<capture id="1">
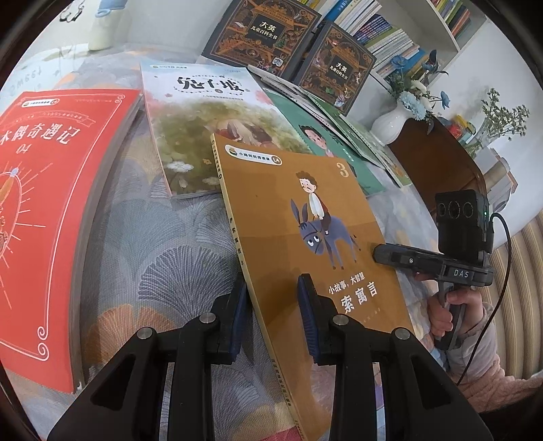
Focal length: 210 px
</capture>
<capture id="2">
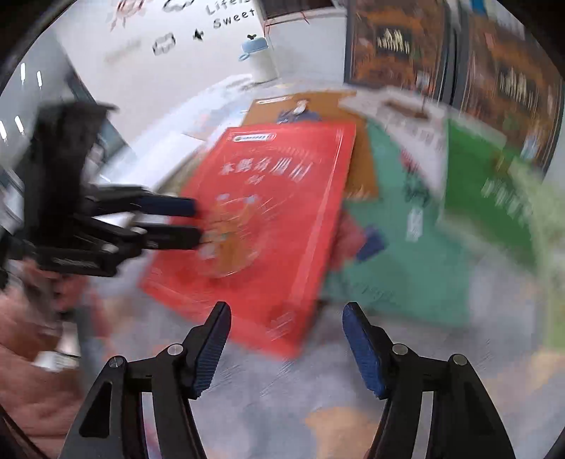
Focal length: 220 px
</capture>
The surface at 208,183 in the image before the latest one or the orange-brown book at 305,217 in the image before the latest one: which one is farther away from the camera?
the orange-brown book at 305,217 in the image before the latest one

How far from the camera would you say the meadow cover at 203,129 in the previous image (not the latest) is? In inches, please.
roughly 6.1 inches

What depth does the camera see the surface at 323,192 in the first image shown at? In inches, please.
roughly 7.2 inches

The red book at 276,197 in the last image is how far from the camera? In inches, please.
roughly 7.0 inches

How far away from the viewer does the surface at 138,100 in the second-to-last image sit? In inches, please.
roughly 5.3 inches

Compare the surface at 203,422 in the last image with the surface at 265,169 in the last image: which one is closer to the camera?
the surface at 203,422 in the last image

